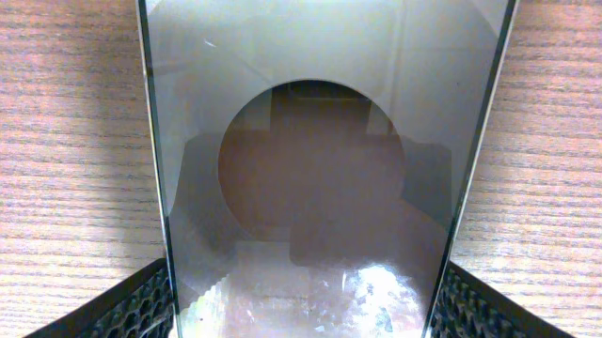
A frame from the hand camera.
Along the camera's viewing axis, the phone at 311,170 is 79 mm out.
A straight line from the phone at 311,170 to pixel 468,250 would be 56 mm long.
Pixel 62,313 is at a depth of 103 mm.
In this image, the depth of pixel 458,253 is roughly 94 mm.
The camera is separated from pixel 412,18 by 67 mm.
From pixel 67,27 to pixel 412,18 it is 81 mm.
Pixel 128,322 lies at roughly 74 mm from the camera.
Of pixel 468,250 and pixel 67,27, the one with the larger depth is pixel 468,250.
